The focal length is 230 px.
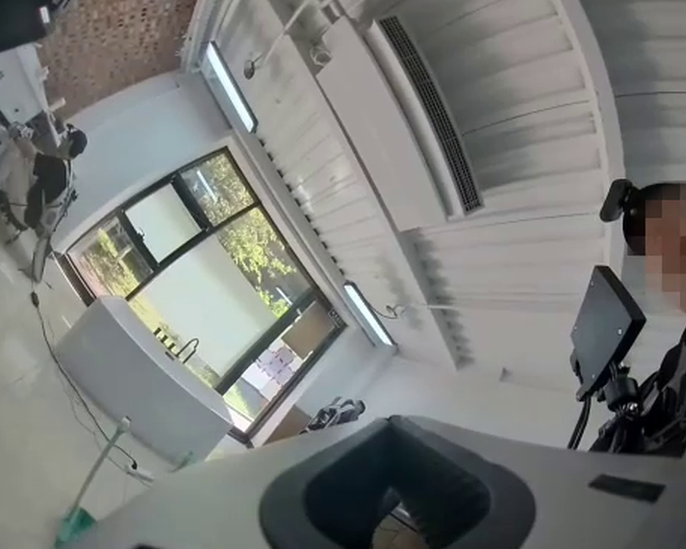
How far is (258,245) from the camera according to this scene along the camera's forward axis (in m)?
5.907

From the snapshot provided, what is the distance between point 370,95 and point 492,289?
331.4 cm

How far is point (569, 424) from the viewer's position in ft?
8.123

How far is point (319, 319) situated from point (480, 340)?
447.0cm

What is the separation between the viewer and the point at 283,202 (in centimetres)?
551.7

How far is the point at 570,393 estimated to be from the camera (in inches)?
114.88

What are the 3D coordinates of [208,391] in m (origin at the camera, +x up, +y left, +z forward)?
(-1.768, 2.213, 3.235)

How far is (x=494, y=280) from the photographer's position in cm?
311.5

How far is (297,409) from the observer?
5.394 metres

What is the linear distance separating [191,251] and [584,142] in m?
6.837

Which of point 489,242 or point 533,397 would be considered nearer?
point 489,242

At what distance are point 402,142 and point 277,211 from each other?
3.968 metres

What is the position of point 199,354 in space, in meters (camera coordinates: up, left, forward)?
(-1.732, 3.391, 4.892)

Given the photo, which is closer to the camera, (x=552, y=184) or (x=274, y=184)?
(x=552, y=184)

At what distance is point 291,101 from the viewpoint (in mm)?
3796

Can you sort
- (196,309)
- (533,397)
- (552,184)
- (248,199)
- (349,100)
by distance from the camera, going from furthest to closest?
(248,199)
(196,309)
(533,397)
(349,100)
(552,184)

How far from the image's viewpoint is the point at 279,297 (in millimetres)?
6141

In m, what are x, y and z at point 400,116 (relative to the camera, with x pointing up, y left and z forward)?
(1.748, -0.549, 2.214)

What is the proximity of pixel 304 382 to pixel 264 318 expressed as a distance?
2.059 m

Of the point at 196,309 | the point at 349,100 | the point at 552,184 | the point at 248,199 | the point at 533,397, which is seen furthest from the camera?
the point at 248,199

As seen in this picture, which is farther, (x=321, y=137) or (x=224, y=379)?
(x=224, y=379)

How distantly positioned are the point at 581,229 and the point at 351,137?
311.5 cm

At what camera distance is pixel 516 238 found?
245.6 cm
